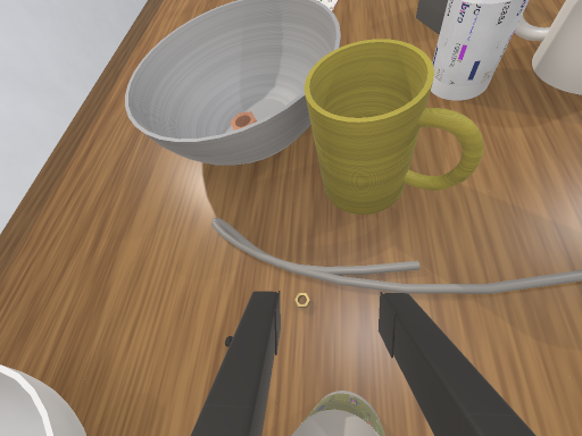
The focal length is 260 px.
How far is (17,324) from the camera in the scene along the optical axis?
240 mm

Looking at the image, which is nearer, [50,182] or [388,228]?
[388,228]

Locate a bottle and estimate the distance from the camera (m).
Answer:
(472,45), 0.203 m

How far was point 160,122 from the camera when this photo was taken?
0.26m

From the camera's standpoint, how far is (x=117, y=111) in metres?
0.37

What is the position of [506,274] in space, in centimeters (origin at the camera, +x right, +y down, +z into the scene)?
(14.1, 3.7, 17.1)

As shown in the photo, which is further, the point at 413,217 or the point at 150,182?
the point at 150,182

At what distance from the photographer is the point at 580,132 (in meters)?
0.20

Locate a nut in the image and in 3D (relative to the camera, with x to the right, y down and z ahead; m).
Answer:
[298,298], at (0.005, 0.058, 0.190)

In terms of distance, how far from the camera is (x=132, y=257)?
0.25 m

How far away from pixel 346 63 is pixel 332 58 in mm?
11

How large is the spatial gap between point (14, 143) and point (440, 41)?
0.55m

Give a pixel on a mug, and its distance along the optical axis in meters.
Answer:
(382,141), 0.141 meters

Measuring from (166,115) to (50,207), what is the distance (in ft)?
0.60

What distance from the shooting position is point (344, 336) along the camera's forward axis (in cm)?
17.6

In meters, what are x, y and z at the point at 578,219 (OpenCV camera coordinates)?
(0.194, 0.001, 0.177)

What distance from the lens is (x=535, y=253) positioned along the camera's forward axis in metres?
0.17

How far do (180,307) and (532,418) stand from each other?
23.2 cm

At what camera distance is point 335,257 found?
20.2 cm

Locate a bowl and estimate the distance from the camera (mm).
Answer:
(232, 80), 307 mm

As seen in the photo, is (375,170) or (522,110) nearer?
(375,170)
